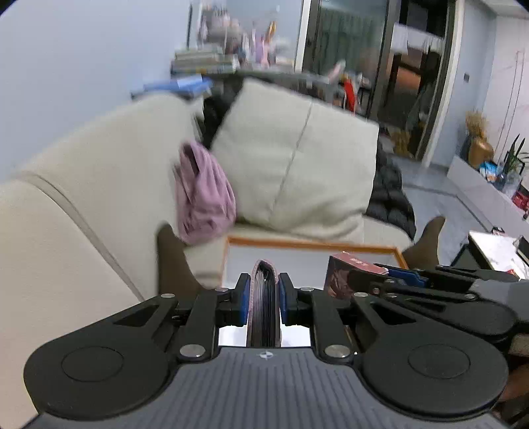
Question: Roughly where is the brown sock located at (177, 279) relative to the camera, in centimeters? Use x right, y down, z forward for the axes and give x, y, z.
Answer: (-15.0, 10.0, 39.4)

